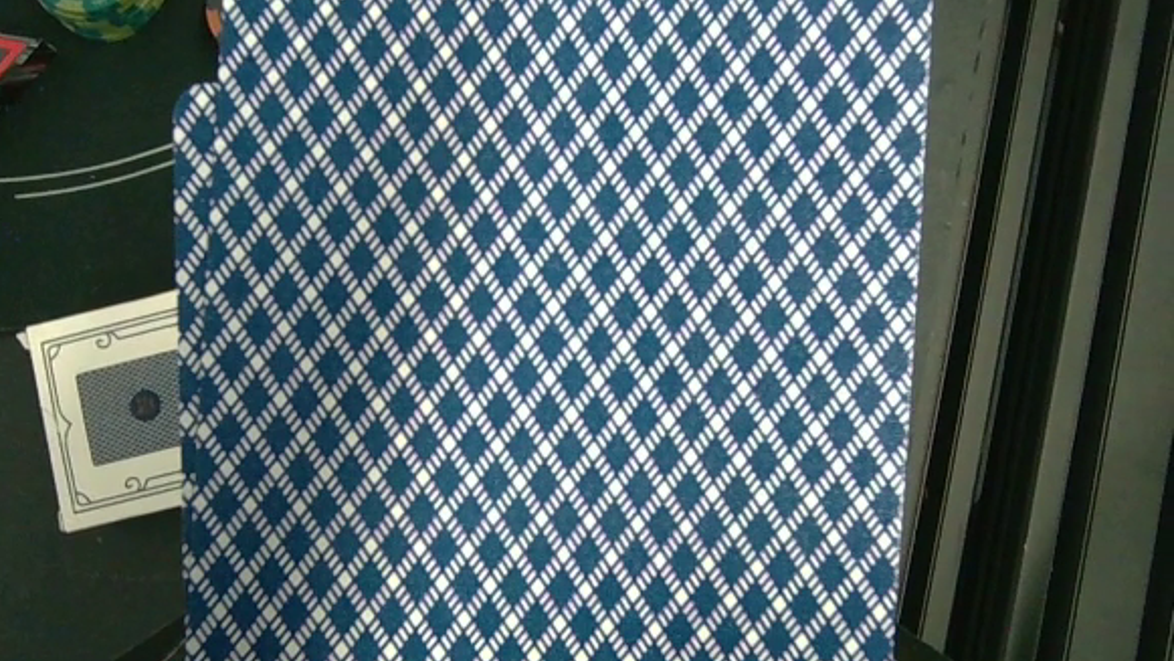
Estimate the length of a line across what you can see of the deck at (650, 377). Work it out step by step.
Actual size ≈ 6.3 cm
Opposite edges: (183, 355), (909, 390)
Apparent size = sqrt((909 - 183)^2 + (390 - 355)^2) = 727 px
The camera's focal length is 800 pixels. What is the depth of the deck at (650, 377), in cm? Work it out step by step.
Depth = focal length * actual size / apparent size = 800 * 6.3 / 727 = 6.9 cm
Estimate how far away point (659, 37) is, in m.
0.068
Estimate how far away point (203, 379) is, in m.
0.068
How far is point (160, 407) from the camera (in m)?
0.237
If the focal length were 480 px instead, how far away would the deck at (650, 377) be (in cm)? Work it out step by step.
Depth = focal length * actual size / apparent size = 480 * 6.3 / 727 = 4.2 cm
